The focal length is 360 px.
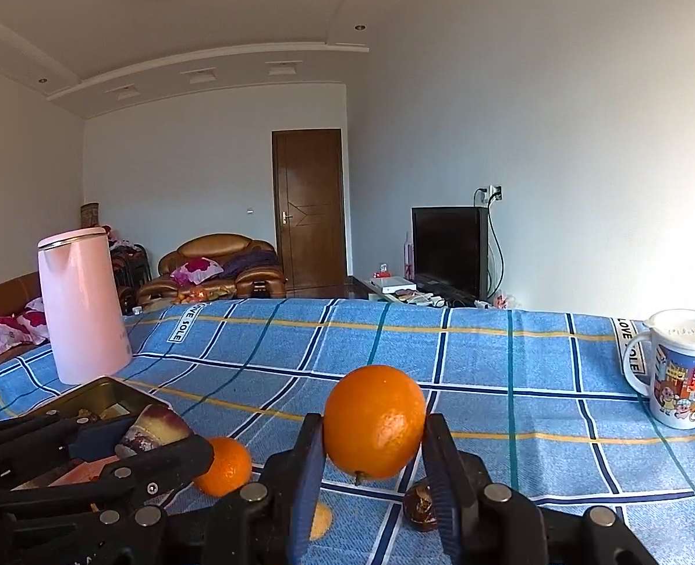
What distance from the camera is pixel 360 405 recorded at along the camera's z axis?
0.103 m

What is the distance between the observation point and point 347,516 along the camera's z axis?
0.190 meters

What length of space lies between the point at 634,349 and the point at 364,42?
381.2 cm

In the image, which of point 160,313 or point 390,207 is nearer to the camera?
point 160,313

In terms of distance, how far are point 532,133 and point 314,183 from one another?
3.385 m

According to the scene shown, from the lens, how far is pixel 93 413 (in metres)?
0.279

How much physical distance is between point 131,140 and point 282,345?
459.8 cm

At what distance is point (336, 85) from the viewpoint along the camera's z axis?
13.744ft

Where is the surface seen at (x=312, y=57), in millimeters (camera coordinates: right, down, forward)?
(-422, -2501, 3378)

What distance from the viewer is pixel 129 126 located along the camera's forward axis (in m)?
3.619

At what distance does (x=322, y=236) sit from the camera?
454.1 centimetres

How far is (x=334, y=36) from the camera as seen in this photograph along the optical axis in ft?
9.777

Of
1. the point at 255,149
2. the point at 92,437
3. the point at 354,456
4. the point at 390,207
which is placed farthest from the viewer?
the point at 255,149

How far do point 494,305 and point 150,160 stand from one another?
4.181 metres

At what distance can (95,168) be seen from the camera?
11.757 feet

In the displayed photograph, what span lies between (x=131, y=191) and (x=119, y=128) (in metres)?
0.897

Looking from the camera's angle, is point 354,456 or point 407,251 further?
point 407,251

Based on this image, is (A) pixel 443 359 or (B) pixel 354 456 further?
(A) pixel 443 359

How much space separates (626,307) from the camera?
3.037 feet

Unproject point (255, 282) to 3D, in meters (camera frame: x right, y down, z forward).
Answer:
(-0.870, -0.010, 3.334)

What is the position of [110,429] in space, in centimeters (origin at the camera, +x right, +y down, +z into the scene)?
(-11.6, 6.5, 13.4)

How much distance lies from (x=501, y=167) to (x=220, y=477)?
1.725m

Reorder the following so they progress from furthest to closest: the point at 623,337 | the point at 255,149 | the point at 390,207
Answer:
the point at 255,149 > the point at 390,207 > the point at 623,337
